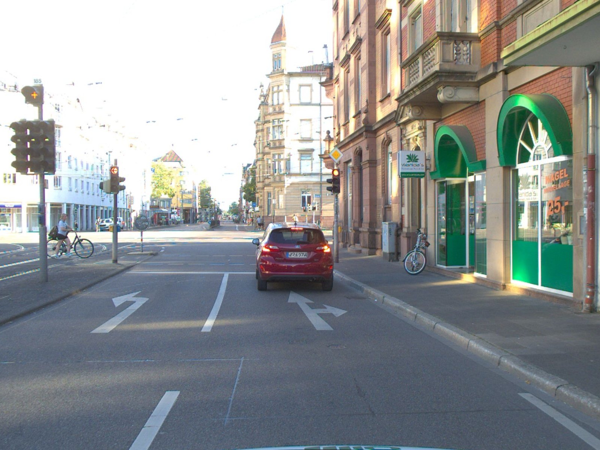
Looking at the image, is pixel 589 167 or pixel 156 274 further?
pixel 156 274

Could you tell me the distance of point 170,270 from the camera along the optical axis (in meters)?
18.0

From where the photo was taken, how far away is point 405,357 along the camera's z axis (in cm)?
698

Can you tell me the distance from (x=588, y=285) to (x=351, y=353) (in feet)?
15.0

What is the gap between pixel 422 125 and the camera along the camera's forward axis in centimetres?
1745

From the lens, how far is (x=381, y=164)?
2289 centimetres

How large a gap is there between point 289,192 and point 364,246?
47523 mm

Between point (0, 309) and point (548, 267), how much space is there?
933cm

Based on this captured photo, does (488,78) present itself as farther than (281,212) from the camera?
No

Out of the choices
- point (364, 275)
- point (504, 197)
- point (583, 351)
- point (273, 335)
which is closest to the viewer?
point (583, 351)

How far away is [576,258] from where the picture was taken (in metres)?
9.84

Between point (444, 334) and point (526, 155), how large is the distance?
5.11 metres

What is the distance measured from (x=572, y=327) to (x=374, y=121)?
16.4 meters

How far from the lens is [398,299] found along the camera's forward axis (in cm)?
1109

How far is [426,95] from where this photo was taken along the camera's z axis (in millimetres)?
14863

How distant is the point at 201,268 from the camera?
18.6 meters

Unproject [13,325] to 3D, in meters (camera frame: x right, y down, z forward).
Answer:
(-4.01, 1.34, 8.63)

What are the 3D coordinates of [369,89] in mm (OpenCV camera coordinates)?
(2717, -5038, 23446)

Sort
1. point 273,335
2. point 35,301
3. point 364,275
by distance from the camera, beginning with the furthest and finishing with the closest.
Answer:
point 364,275
point 35,301
point 273,335

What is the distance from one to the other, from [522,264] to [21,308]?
29.8 feet

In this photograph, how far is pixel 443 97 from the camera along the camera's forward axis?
13.3m

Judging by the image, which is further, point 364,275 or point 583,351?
point 364,275

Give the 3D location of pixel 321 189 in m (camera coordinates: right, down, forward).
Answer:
(2.55, -3.97, 71.51)
